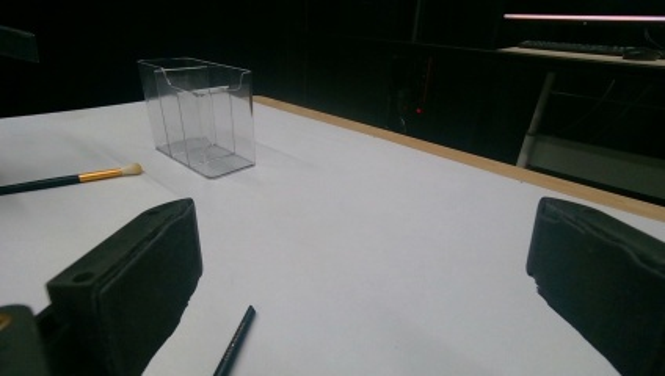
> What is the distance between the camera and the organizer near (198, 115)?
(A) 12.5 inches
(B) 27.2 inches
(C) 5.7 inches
(A)
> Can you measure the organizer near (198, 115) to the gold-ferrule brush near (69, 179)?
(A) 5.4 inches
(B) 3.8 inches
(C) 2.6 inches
(A)
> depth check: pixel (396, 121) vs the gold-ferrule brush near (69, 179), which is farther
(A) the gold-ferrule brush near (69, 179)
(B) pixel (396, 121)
(B)
